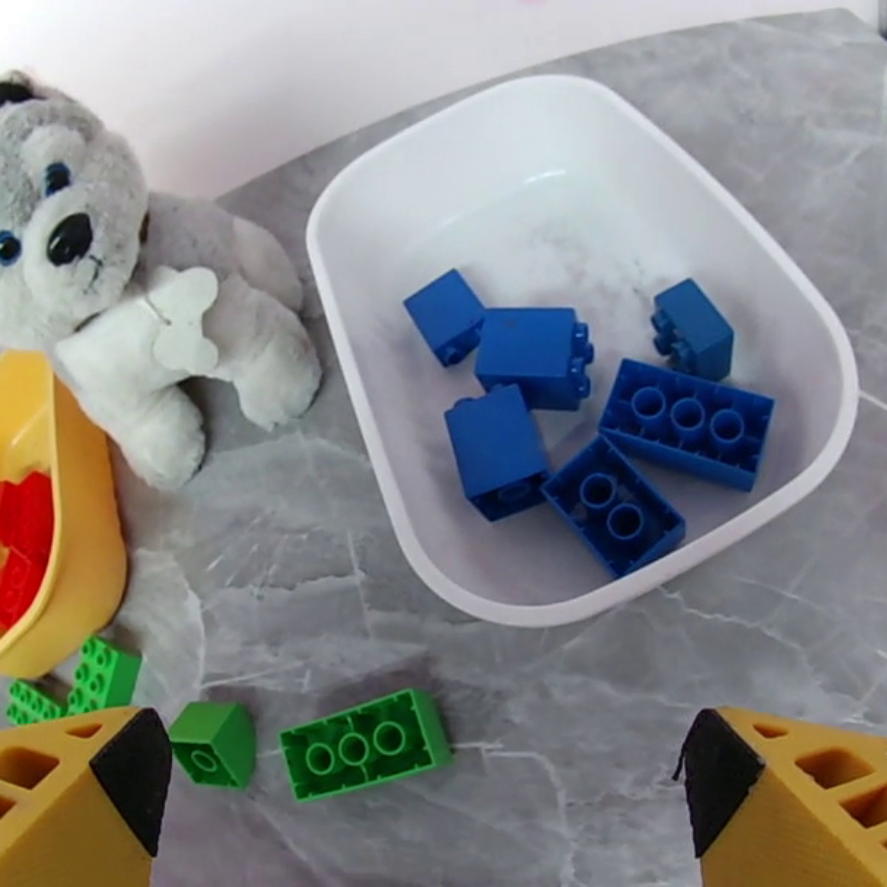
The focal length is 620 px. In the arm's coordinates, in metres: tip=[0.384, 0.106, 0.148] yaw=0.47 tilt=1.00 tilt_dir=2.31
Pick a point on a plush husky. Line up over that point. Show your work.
Plush husky: at (70, 276)
Spot straight below the gripper: (574, 736)
Gap right in the picture ≈ -0.140 m
Gap up in the picture ≈ 0.150 m
Picture right, in the arm's axes = (cos(yaw), sin(yaw)) = (cos(0.47), sin(0.47)) = (0.892, 0.453)
Picture up, in the arm's axes = (-sin(yaw), cos(yaw)) = (-0.453, 0.892)
Move = gap right · picture right + gap up · picture up = -0.140 · (0.892, 0.453) + 0.150 · (-0.453, 0.892) = (-0.193, 0.070) m
Target = tip + move = (0.384, 0.106) + (-0.193, 0.070) = (0.191, 0.176) m
Length of the move = √((-0.193)² + 0.070²) = 0.205 m
Lined up before the move (within 0.02 m)? 0.205 ≥ 0.02, so no
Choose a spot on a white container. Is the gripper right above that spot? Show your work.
White container: at (552, 190)
Spot straight below the gripper: (574, 736)
Gap right in the picture ≈ 0.022 m, after correcting for the viewing angle (in raw pixels, the point is left of the landing spot)
Gap up in the picture ≈ 0.265 m
Picture right, in the arm's axes = (cos(yaw), sin(yaw)) = (cos(0.47), sin(0.47)) = (0.892, 0.453)
Picture up, in the arm's axes = (-sin(yaw), cos(yaw)) = (-0.453, 0.892)
Move = gap right · picture right + gap up · picture up = 0.022 · (0.892, 0.453) + 0.265 · (-0.453, 0.892) = (-0.100, 0.246) m
Target = tip + move = (0.384, 0.106) + (-0.100, 0.246) = (0.284, 0.352) m
Length of the move = √((-0.100)² + 0.246²) = 0.266 m
Lined up (within 0.02 m)? 0.266 ≥ 0.02, so no
